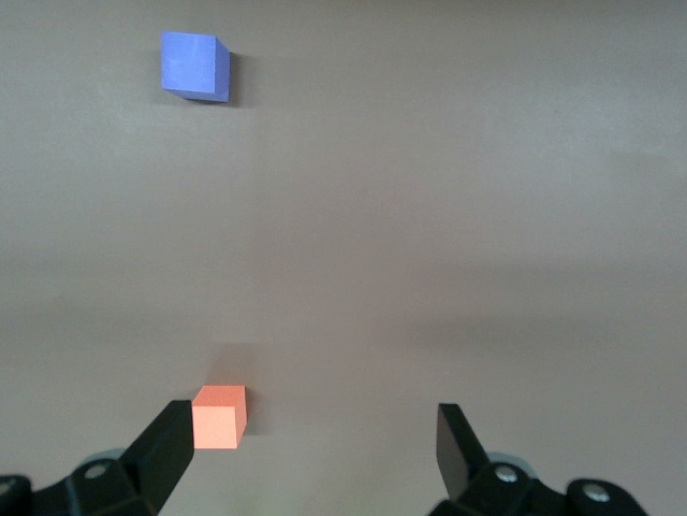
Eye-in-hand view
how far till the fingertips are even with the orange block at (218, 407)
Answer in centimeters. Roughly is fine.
Around 36 cm forward.
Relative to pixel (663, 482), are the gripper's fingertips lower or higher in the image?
In the image, the gripper's fingertips appear higher than pixel (663, 482).
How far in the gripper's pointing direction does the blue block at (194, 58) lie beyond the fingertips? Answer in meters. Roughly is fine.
0.32 m or so.
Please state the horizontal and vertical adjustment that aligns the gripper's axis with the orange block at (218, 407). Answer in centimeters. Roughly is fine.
Shift 15 cm to the left and 18 cm down.
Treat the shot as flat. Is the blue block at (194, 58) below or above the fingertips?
In the shot, the blue block at (194, 58) is above the fingertips.
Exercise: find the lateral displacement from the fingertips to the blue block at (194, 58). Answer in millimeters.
153 mm to the left or so.
